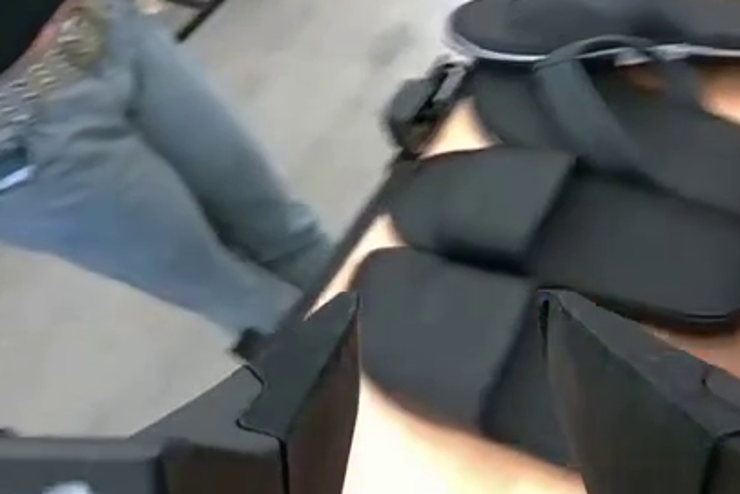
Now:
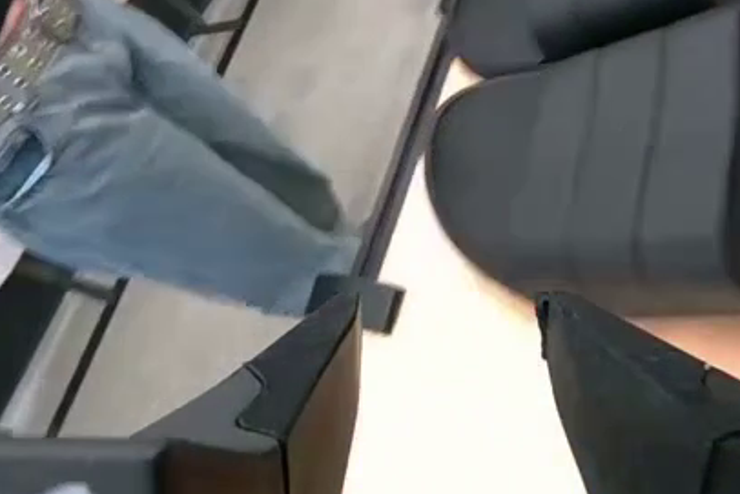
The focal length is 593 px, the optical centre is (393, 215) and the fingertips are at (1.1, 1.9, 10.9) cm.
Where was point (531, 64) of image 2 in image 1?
[430, 248]
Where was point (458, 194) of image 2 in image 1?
[367, 319]
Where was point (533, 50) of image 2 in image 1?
[435, 242]
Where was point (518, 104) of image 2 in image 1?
[416, 277]
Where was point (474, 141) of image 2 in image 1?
[384, 286]
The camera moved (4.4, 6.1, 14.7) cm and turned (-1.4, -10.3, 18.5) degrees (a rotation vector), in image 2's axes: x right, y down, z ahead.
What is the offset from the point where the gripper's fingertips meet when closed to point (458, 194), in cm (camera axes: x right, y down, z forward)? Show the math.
In image 1: (367, 319)
Lens distortion: small
Without the rotation = (367, 319) rotated by (1.4, 10.3, -18.5) degrees = (505, 291)
Disparity in y = 291 - 194 = 97 px
Pixels from centre = 291 - 215 = 76 px
Depth = (focal length · move down - pixels from centre · move ahead) / disparity = (593 · 6.1 - 76 · 14.7) / 97 = (3617.3 - 1117.2) / 97 = 2500.1 / 97 = 25.8 cm
Right of the camera = (x - centre x) · depth / focal length = (458 - 393) · 25.8 / 593 = 2.8 cm
Down from the camera = (y - centre y) · depth / focal length = (194 - 215) · 25.8 / 593 = -0.9 cm
From the fingertips = (right, down, depth) - fingertips = (2.8, -0.9, 25.8) - (1.1, 1.9, 10.9) = (1.7, -2.8, 14.9) cm
Between the fingers? no
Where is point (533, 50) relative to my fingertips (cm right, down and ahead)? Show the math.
In image 1: (435, 242)
Lens distortion: small
Without the rotation = (435, 242) rotated by (1.4, 10.3, -18.5) degrees = (547, 196)
Disparity in y = 196 - 50 = 146 px
Pixels from centre = 196 - 215 = -19 px
Depth = (focal length · move down - pixels from centre · move ahead) / disparity = (593 · 6.1 - (-19) · 14.7) / 146 = (3617.3 - (-279.3)) / 146 = 3896.6 / 146 = 26.7 cm
Right of the camera = (x - centre x) · depth / focal length = (533 - 393) · 26.7 / 593 = 6.3 cm
Down from the camera = (y - centre y) · depth / focal length = (50 - 215) · 26.7 / 593 = -7.4 cm
From the fingertips = (right, down, depth) - fingertips = (6.3, -7.4, 26.7) - (1.1, 1.9, 10.9) = (5.2, -9.3, 15.8) cm
Between the fingers? no
